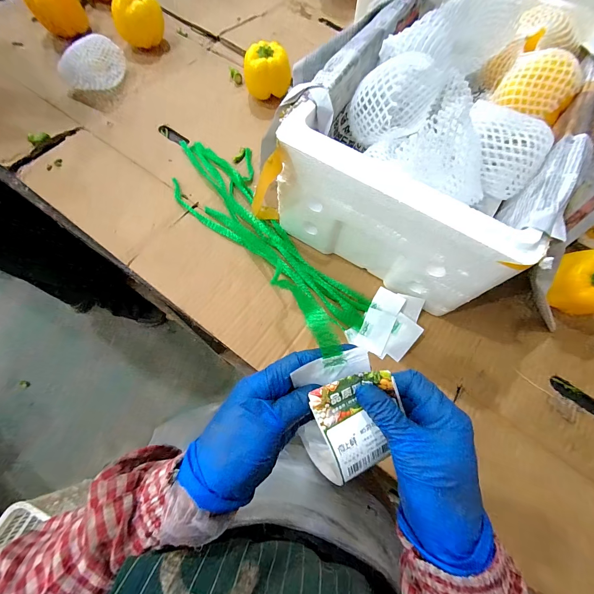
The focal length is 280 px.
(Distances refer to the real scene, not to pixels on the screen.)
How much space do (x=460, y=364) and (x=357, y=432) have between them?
0.27m

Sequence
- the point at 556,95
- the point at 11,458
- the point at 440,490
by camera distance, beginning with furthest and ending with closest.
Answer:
the point at 11,458
the point at 556,95
the point at 440,490

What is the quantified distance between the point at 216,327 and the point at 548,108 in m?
0.50

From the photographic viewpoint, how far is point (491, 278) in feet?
0.98

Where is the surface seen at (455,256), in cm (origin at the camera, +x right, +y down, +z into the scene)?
(16.8, -4.3, 30.1)

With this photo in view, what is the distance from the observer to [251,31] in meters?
0.65

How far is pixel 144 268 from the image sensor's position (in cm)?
42.5

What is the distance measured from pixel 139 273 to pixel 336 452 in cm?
37.5

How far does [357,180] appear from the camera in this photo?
0.965 ft

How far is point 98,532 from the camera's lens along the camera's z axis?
0.17 m

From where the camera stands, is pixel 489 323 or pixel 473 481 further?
pixel 489 323

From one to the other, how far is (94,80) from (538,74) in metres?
0.72

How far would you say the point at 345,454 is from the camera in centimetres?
19.5

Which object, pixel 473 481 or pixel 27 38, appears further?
pixel 27 38

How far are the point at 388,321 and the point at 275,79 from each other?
1.568ft

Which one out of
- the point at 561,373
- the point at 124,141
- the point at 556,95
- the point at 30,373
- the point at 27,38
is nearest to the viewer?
the point at 556,95

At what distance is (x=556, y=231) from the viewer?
267 mm

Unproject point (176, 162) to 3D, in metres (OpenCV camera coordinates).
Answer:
(-0.215, -0.241, 0.508)

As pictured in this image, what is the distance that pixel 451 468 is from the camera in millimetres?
178

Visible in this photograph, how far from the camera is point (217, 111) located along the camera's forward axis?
0.57 m

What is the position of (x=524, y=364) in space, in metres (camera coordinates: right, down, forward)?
(0.316, 0.093, 0.393)

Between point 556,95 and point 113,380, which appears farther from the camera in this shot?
point 113,380

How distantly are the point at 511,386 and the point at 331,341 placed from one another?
32.7 cm
